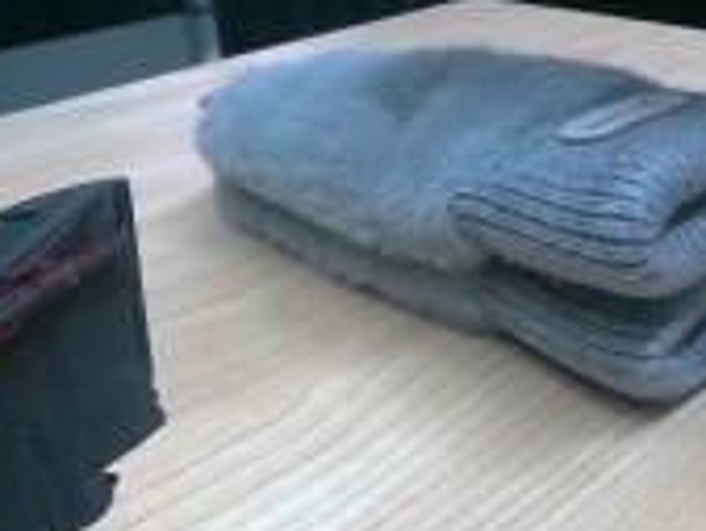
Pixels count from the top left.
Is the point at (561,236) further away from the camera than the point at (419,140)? no
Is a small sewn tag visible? yes
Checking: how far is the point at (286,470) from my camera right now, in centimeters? approx. 21.9 centimeters
